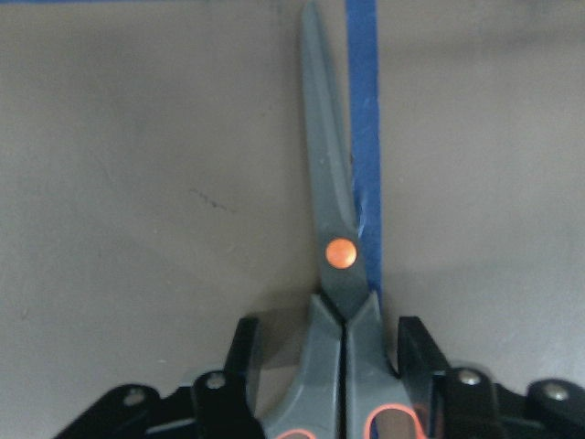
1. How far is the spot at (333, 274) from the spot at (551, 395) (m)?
Approx. 0.070 m.
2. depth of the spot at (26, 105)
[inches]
Approx. 5.4 in.
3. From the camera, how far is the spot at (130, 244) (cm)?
Approx. 14.3 cm.
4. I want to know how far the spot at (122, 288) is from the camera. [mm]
Approx. 145 mm.
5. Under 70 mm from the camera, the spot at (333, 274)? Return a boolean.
False
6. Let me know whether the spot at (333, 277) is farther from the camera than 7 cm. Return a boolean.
True
